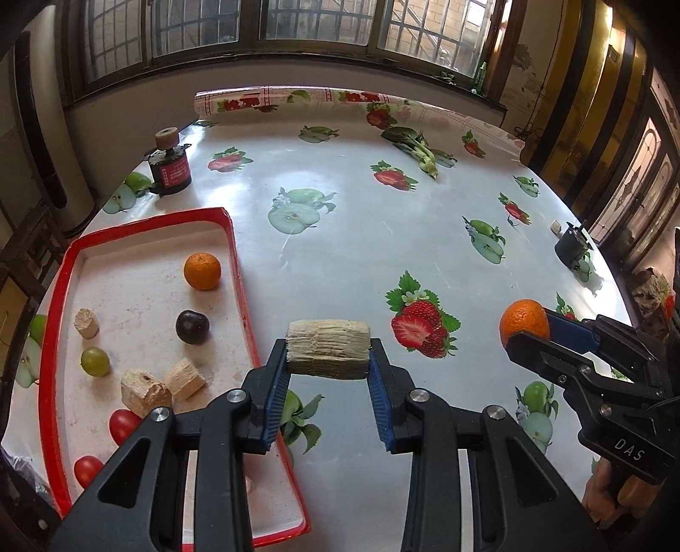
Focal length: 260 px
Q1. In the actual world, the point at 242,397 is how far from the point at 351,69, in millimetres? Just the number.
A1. 1359

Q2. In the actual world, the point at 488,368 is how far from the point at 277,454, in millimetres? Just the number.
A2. 204

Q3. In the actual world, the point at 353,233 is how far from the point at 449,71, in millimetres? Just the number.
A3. 1371

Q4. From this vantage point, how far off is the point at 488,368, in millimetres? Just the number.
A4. 208

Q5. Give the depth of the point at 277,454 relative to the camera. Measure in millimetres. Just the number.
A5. 151

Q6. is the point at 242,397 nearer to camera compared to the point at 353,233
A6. yep

